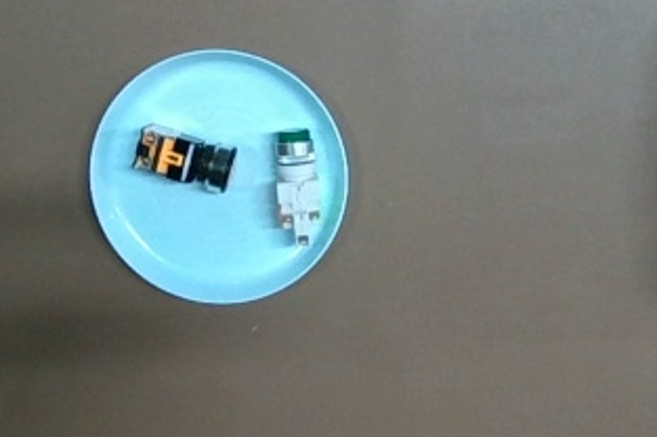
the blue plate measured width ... 18.5 cm
